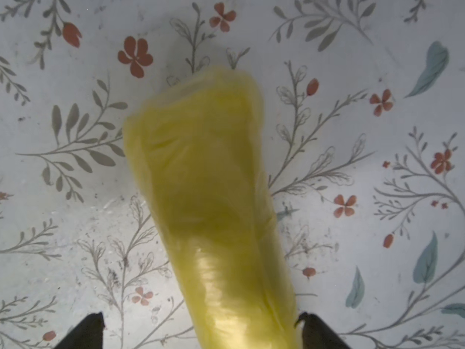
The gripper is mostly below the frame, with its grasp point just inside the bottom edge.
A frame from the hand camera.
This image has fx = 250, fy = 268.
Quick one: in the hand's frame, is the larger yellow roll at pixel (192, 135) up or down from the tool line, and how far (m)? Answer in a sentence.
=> For the arm to point straight at the larger yellow roll at pixel (192, 135), its up/down shift in the gripper's own frame is 0.064 meters up.
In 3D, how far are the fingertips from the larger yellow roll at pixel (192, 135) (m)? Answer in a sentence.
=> The straight-line distance between the gripper tips and the larger yellow roll at pixel (192, 135) is 0.068 meters.
